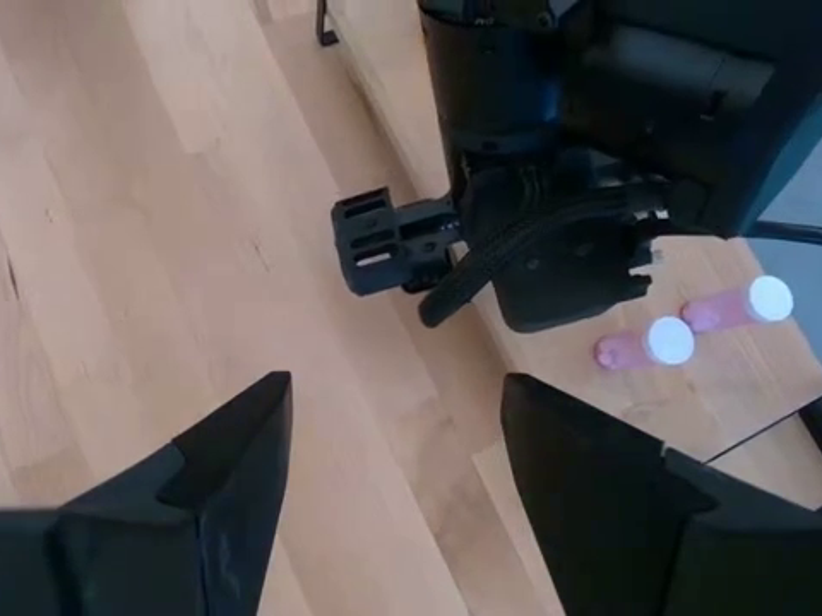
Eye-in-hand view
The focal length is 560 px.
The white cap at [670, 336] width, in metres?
About 0.028 m, judging by the image.
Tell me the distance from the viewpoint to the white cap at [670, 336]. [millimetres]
The white cap at [670, 336] sits about 301 mm away.
